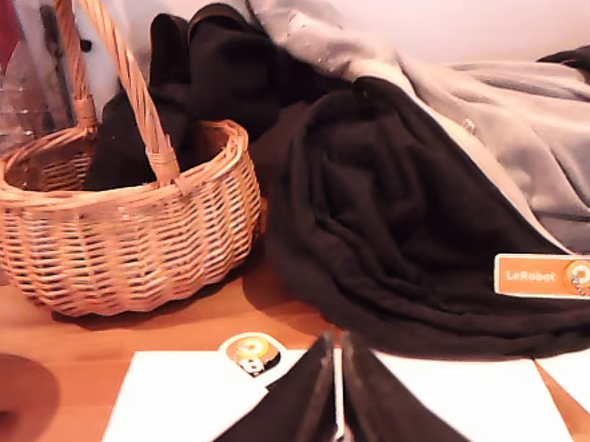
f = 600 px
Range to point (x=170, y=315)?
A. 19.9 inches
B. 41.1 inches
A
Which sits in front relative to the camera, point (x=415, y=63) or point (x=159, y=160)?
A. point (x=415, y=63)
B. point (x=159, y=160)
B
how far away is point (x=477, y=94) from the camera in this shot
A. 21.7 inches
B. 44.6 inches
A
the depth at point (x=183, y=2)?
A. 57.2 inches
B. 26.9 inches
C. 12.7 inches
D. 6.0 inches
B
